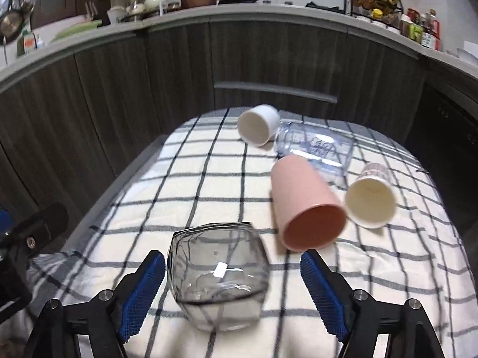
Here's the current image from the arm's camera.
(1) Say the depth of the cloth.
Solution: I'd say 32 cm.
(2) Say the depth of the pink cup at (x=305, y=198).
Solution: I'd say 19 cm.
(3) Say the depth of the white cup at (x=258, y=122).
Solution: I'd say 34 cm.
